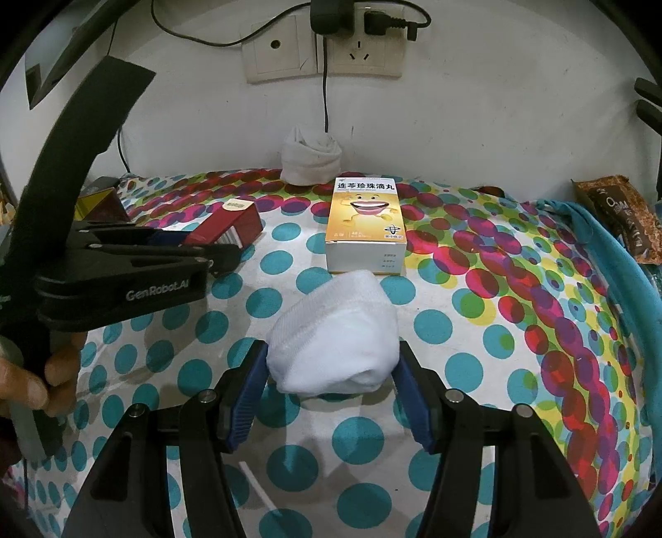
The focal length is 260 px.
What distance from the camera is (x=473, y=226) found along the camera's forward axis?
20.4cm

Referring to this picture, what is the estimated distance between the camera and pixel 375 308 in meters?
0.096

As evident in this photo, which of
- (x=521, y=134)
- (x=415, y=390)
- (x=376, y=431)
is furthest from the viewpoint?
(x=521, y=134)

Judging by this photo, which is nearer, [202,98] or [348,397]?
[348,397]

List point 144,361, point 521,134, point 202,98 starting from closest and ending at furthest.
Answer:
point 144,361 → point 521,134 → point 202,98

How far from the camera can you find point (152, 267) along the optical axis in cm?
7.9

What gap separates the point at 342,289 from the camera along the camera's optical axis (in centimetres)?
10.5

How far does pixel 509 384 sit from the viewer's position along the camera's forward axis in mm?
111

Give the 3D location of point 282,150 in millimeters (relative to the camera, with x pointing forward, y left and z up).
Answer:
(235, 49, 135)

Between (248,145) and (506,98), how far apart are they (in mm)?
310

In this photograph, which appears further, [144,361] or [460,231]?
[460,231]

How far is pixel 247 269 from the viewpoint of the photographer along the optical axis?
18.2 cm

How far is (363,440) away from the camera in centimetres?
10.3

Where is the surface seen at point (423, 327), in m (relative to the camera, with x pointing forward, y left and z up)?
(0.142, -0.056, -0.028)

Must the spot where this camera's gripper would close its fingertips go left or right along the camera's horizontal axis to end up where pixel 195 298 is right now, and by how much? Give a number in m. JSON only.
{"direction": "left", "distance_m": 0.060}

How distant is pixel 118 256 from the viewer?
74 mm

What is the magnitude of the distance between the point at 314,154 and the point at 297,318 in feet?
0.594

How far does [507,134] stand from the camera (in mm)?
192

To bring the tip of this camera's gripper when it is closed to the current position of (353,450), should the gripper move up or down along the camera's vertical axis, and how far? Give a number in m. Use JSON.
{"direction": "down", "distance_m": 0.043}

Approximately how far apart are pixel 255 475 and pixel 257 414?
33 millimetres

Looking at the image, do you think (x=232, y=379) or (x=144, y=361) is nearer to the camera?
(x=232, y=379)

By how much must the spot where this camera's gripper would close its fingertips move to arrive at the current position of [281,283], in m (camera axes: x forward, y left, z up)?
(0.042, 0.034, 0.035)

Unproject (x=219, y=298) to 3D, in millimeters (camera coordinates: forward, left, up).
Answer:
(165, 77, -12)

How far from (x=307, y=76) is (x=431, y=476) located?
1.099 feet

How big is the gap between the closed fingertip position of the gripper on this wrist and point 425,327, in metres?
0.057

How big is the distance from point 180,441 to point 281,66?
1.009 feet

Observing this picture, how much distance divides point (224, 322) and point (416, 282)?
0.129 metres
